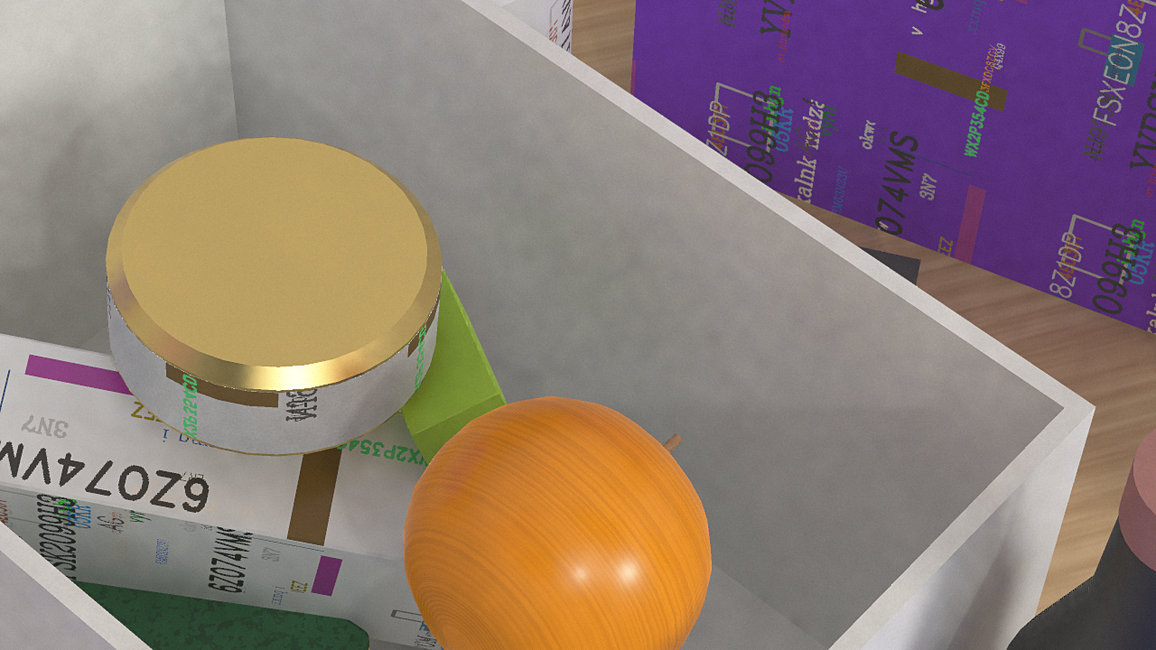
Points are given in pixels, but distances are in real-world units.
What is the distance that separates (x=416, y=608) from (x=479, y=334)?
11.0cm

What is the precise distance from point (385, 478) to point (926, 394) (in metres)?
0.142

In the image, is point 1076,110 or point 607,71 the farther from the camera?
point 607,71

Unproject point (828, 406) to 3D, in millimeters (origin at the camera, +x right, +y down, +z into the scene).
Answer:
(65, 21, 742)

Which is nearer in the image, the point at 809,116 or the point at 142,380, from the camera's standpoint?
the point at 142,380

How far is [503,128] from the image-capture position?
770 mm

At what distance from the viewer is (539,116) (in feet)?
2.472

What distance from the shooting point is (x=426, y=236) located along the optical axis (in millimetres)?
729

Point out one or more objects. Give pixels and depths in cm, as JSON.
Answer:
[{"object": "can", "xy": [273, 295], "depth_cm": 71.1}]

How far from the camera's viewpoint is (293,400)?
2.300 feet

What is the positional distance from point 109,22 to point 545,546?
0.826ft

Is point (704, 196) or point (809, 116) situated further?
point (809, 116)

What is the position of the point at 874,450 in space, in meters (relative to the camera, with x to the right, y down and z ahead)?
(0.077, 0.033, 0.739)

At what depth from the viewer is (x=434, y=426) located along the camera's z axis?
0.730 meters

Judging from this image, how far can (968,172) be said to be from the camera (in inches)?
34.71

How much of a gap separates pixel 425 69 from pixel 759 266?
4.63 inches

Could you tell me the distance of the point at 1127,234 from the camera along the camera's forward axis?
870 millimetres

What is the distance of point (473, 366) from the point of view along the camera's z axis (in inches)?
29.07
